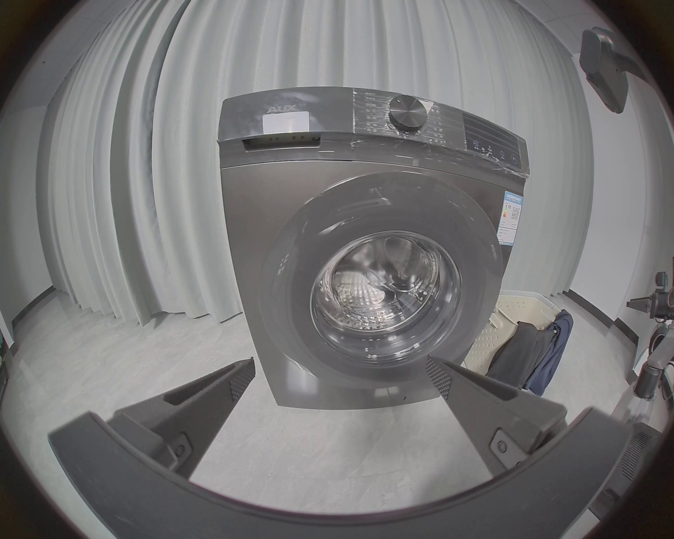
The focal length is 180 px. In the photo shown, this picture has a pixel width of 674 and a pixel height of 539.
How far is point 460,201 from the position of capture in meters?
0.229

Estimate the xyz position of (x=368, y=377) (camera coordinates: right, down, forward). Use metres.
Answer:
(0.075, 0.256, 0.387)

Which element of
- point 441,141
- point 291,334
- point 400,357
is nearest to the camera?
point 441,141

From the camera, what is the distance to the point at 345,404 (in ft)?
1.624

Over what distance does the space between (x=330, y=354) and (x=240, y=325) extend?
765 millimetres

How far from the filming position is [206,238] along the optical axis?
775mm

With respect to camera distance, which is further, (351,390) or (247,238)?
(351,390)

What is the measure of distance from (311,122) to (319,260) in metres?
0.204

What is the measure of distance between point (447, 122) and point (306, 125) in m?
0.219

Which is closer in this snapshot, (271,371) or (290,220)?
(290,220)

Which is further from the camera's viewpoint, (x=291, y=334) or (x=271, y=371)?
(x=271, y=371)

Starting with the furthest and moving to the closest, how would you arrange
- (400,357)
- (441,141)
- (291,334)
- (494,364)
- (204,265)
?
(204,265)
(494,364)
(400,357)
(291,334)
(441,141)

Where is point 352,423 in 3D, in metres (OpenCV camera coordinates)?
(0.053, 0.510, 0.490)

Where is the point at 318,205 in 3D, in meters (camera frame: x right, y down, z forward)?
(-0.023, -0.086, 0.238)

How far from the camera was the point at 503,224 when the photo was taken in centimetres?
28.1

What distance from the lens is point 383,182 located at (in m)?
0.223

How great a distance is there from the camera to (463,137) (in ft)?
0.712

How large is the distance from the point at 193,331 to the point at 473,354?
54.55 inches

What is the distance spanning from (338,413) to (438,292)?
51.6 centimetres

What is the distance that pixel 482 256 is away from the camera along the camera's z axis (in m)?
0.271

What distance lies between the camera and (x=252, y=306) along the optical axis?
341 millimetres

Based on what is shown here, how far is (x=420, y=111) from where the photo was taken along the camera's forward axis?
200mm

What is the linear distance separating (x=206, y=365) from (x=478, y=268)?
39.63 inches
